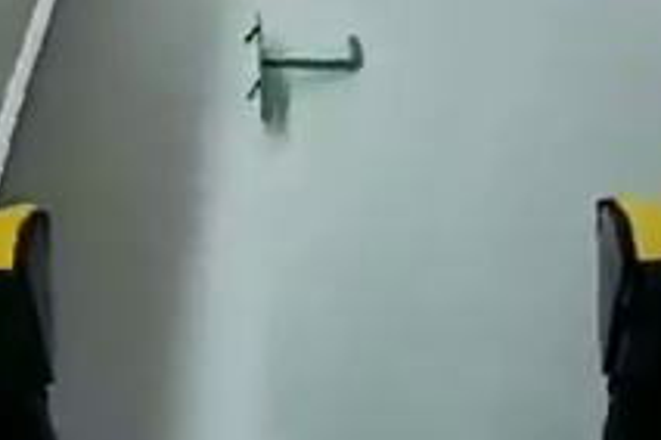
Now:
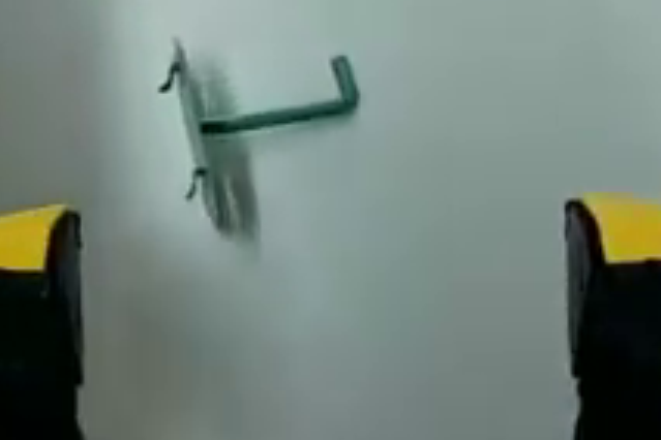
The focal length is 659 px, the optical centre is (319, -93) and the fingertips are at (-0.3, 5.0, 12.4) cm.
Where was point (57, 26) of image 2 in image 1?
[187, 28]
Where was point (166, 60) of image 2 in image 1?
[249, 31]
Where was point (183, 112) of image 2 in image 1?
[255, 51]
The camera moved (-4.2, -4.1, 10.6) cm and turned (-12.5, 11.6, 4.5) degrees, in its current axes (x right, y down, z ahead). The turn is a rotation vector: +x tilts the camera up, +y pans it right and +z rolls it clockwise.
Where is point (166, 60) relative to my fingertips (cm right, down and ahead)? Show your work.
In image 1: (249, 31)
Lens distortion: small
With the camera's turn undone = (249, 31) rotated by (12.5, -11.6, -4.5) degrees = (116, -102)
Disparity in y = -102 − 60 = -162 px
Pixels from centre = -102 − (-93) = -9 px
Depth = (focal length × move down − pixels from centre × move ahead) ÷ disparity = (659 × (-4.1) − (-9) × 10.6) ÷ (-162) = (-2701.9 − (-95.4)) ÷ (-162) = -2606.5 ÷ (-162) = 16.1 cm
Right of the camera ≈ -3.9 cm
Down from the camera ≈ 3.9 cm
From the fingertips = (right, down, depth) − fingertips = (-3.9, 3.9, 16.1) − (-0.3, 5.0, 12.4) = (-3.6, -1.1, 3.7) cm
Between the fingers? no
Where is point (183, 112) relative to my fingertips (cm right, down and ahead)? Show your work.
In image 1: (255, 51)
Lens distortion: small
With the camera's turn undone = (255, 51) rotated by (12.5, -11.6, -4.5) degrees = (125, -83)
Disparity in y = -83 − 112 = -195 px
Pixels from centre = -83 − (-93) = 10 px
Depth = (focal length × move down − pixels from centre × move ahead) ÷ disparity = (659 × (-4.1) − 10 × 10.6) ÷ (-195) = (-2701.9 − 106) ÷ (-195) = -2807.9 ÷ (-195) = 14.4 cm
Right of the camera ≈ -3.1 cm
Down from the camera ≈ 4.7 cm
From the fingertips = (right, down, depth) − fingertips = (-3.1, 4.7, 14.4) − (-0.3, 5.0, 12.4) = (-2.8, -0.3, 2.0) cm
Between the fingers? no
